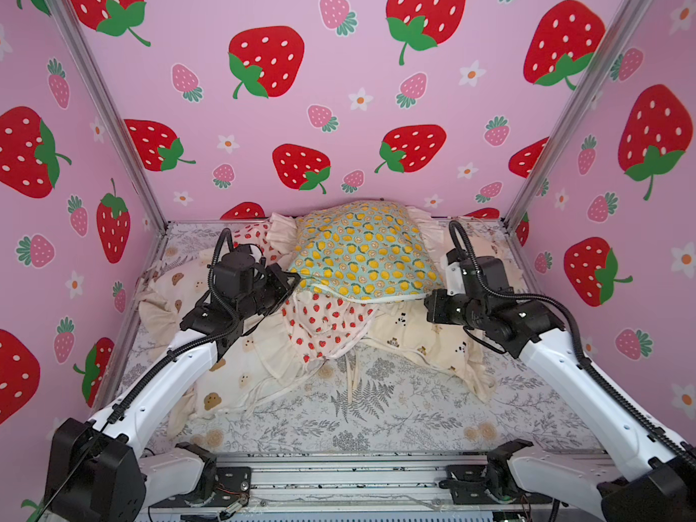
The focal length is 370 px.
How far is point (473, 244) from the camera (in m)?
1.044
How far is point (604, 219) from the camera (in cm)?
87.2
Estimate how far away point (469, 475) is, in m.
0.762
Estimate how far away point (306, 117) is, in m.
0.999
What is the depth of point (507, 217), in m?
1.258
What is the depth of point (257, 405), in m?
0.859
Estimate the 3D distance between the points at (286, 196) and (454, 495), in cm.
90.1
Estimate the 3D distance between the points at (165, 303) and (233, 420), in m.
0.372
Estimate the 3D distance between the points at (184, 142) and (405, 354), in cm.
84.8
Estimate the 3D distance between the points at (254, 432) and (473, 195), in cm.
97.1
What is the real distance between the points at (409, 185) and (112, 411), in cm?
100.7
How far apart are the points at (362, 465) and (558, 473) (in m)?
0.377
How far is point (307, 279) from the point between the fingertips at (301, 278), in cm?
1.4
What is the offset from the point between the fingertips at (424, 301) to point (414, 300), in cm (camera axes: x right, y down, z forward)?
-2.0, -0.2, 0.4
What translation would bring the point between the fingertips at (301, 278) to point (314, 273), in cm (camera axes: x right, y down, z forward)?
2.8, -0.9, 1.0
